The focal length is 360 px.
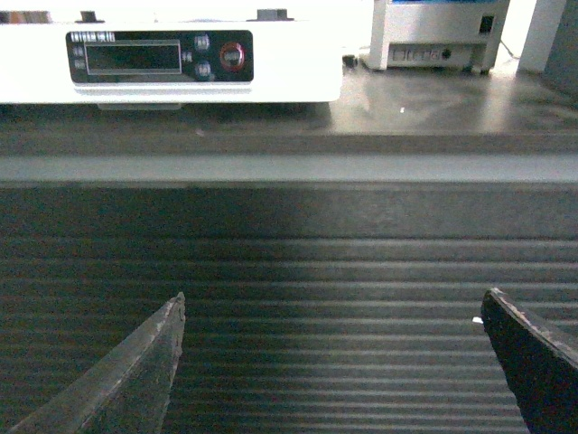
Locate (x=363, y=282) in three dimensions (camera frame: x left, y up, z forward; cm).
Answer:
(-6.2, -5.3, 33.4)

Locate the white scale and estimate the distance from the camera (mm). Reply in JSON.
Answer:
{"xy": [172, 59], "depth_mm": 268}

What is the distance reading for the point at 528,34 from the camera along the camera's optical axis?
0.524 meters

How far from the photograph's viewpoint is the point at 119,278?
13.06 inches

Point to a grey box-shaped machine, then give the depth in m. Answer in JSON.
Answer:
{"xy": [438, 34], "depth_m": 0.500}

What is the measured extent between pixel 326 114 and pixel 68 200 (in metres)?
0.228

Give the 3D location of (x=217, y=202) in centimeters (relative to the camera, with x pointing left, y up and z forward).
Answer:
(6.3, 1.8, 29.3)

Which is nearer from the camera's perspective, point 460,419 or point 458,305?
point 458,305

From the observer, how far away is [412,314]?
350 millimetres

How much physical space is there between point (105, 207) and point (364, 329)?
0.261 metres

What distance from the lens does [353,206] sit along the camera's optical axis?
0.985 feet

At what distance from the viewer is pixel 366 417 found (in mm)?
418

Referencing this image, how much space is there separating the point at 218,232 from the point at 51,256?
0.522 ft

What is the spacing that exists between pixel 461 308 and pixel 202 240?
24.8cm

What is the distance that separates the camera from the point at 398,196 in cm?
29.5

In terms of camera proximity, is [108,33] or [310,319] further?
[310,319]

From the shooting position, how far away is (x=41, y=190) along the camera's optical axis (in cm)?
29.9

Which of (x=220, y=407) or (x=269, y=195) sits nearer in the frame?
(x=269, y=195)

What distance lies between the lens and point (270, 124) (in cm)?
28.7
